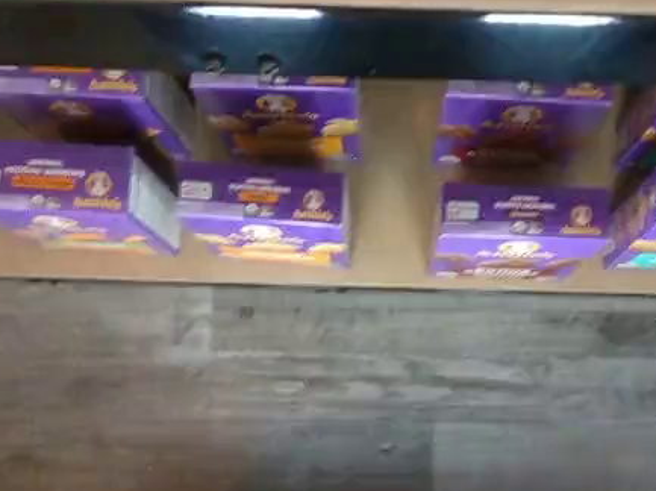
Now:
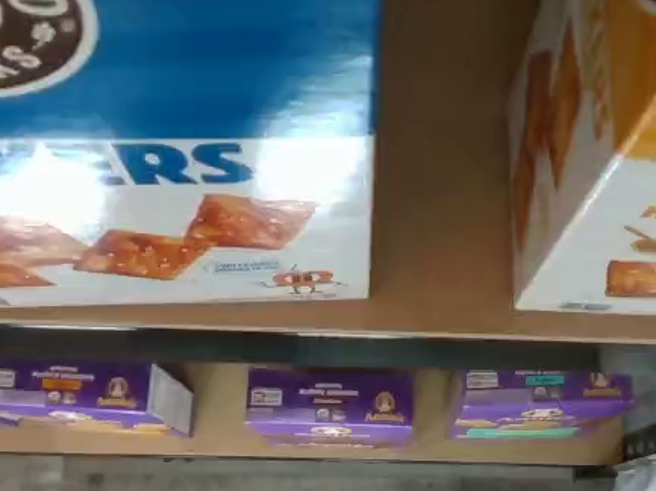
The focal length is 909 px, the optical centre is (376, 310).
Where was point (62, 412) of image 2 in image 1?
[255, 227]
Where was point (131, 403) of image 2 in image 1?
[326, 216]
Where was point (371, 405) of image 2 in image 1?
[568, 218]
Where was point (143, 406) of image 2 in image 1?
[337, 219]
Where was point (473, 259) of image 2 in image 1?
out of view
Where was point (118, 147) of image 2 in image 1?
out of view
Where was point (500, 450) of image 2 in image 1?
[655, 282]
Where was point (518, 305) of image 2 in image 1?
out of view
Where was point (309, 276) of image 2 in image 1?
out of view
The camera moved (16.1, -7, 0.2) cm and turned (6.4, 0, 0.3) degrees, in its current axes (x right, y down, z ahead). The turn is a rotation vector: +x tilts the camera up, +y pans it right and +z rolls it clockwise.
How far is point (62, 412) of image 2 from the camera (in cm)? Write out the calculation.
Same point in image 1: (255, 227)
Lens distortion: small
With the camera's turn undone = (255, 227) rotated by (-6.4, 0, -0.3) degrees = (255, 329)
Parallax in x = 255 - 62 = 193 px
Pixels from centre = 255 - 376 = -121 px
Depth = (focal length * move right - pixels from centre * move ahead) / parallax = (909 * 16.1 - (-121) * 0.2) / 193 = (14634.9 - (-24.2)) / 193 = 14659.1 / 193 = 76.0 cm
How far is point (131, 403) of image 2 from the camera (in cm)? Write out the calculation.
Same point in image 1: (326, 216)
Lens distortion: small
With the camera's turn undone = (326, 216) rotated by (-6.4, 0, -0.3) degrees = (326, 318)
Parallax in x = 326 - 131 = 195 px
Pixels from centre = 326 - 376 = -50 px
Depth = (focal length * move right - pixels from centre * move ahead) / parallax = (909 * 16.1 - (-50) * 0.2) / 195 = (14634.9 - (-10)) / 195 = 14644.9 / 195 = 75.1 cm
